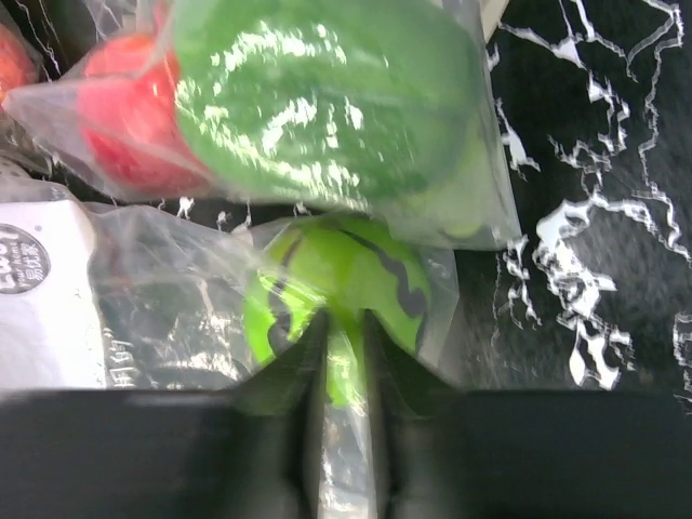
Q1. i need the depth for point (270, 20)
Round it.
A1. Roughly 11 cm from the viewpoint.

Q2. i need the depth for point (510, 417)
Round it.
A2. Roughly 3 cm from the viewpoint.

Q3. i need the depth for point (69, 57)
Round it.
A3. Roughly 28 cm from the viewpoint.

